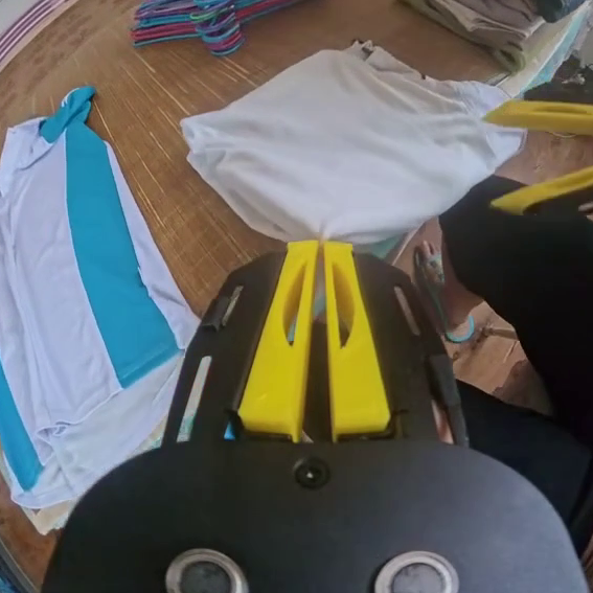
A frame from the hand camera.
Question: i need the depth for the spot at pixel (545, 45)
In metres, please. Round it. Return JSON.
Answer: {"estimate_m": 0.31}

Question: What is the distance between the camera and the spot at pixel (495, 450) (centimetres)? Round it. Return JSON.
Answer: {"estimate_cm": 23}

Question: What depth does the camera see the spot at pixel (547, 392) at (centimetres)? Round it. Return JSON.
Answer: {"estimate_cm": 27}

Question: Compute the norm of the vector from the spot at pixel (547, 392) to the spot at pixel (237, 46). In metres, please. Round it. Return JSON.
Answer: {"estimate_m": 0.70}

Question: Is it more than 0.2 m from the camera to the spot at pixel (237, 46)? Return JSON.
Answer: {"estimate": true}

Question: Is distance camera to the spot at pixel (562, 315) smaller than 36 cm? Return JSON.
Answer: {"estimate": true}

